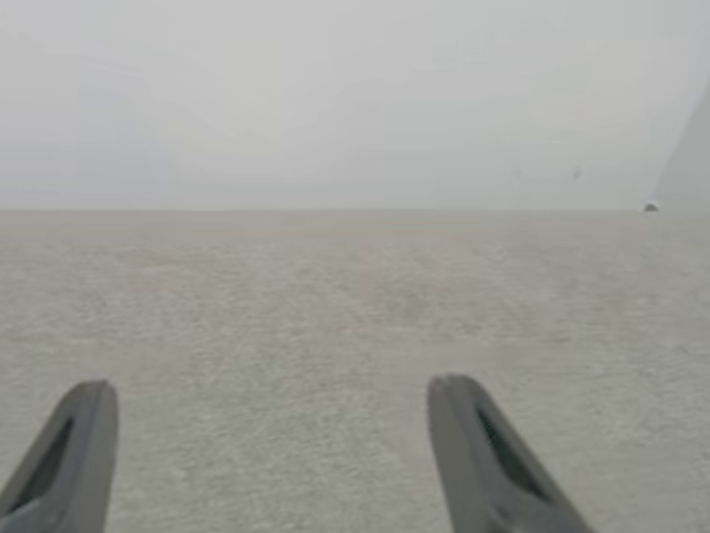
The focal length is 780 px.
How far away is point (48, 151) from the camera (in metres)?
0.469

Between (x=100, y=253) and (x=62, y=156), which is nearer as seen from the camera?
(x=100, y=253)

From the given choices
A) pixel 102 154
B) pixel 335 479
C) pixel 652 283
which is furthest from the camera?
pixel 102 154

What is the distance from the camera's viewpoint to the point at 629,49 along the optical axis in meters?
0.652

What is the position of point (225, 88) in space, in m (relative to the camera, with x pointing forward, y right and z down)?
(0.503, -0.085, -0.116)

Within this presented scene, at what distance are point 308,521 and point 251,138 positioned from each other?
368mm

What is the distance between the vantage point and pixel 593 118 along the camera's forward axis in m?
0.675

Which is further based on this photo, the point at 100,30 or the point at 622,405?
the point at 100,30

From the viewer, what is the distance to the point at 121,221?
1.074 ft

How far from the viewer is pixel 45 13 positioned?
0.427 metres

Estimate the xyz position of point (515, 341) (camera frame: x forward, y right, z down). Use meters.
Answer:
(0.302, 0.060, 0.028)

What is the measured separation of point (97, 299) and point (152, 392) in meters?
0.057

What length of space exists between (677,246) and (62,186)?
0.365m

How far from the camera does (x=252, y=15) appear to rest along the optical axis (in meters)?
0.486

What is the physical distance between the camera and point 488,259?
0.370m

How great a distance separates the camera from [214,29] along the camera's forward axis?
0.480 m

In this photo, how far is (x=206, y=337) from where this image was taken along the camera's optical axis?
0.857ft

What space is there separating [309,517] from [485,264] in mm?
186

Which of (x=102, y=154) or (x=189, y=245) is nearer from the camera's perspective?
(x=189, y=245)

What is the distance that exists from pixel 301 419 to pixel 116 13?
313mm

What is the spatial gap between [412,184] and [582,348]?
328 millimetres

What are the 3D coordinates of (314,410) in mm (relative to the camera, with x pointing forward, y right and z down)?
(240, -13, 44)

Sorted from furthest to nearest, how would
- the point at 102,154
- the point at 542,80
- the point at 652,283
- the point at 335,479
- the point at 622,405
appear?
1. the point at 542,80
2. the point at 102,154
3. the point at 652,283
4. the point at 622,405
5. the point at 335,479
